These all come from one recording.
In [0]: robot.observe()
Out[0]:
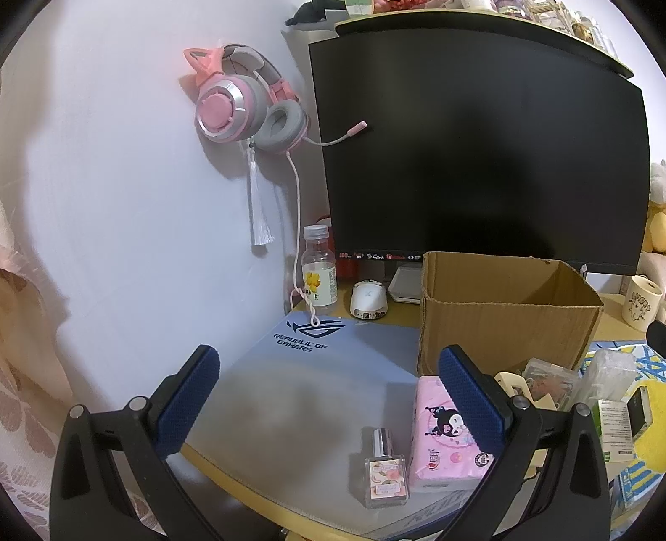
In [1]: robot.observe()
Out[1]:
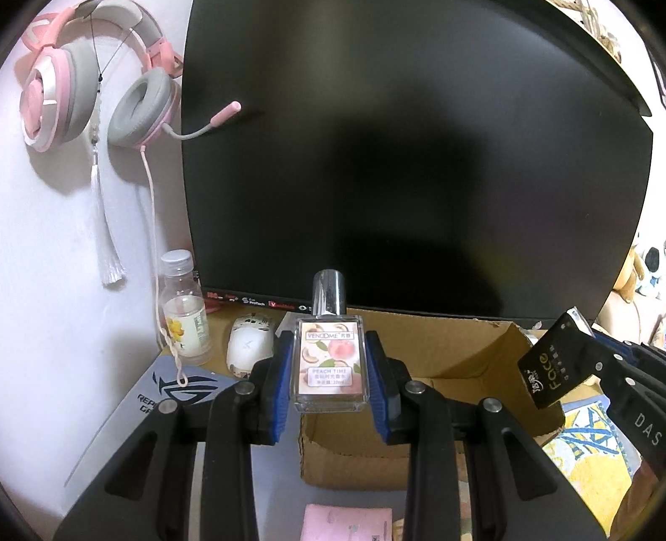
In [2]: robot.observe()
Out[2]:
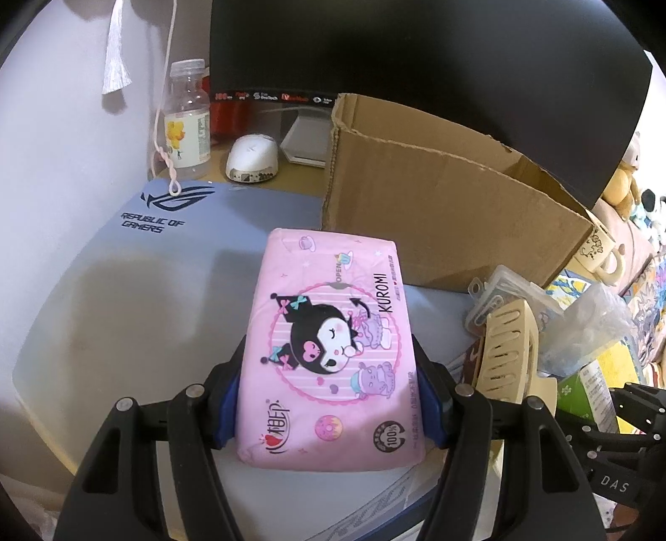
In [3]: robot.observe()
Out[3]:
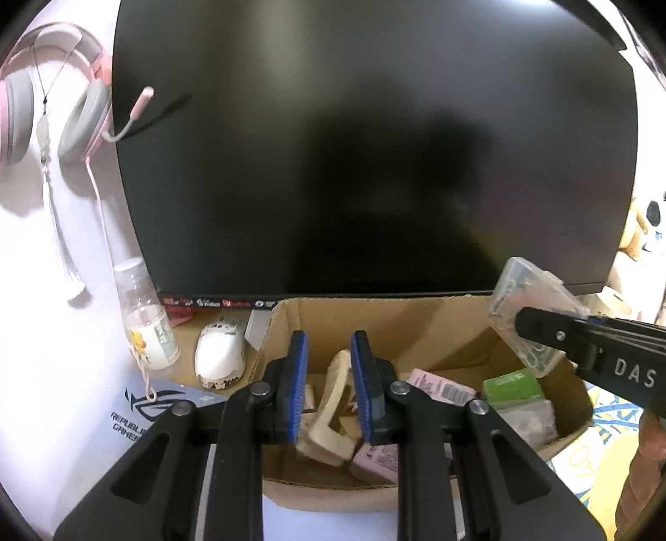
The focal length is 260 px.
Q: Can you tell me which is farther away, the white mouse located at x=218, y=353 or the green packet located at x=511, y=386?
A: white mouse
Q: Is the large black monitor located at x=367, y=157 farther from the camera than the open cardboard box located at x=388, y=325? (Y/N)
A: N.
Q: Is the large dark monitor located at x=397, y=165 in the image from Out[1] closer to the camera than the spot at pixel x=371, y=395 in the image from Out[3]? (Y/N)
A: N.
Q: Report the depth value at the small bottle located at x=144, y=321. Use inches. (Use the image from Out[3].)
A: 8.9
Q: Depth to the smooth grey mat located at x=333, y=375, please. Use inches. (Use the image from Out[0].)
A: 11.6
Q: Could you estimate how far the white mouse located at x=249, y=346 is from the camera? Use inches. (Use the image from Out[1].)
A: 11.9
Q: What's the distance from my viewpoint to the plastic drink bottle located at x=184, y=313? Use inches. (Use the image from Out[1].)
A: 10.5
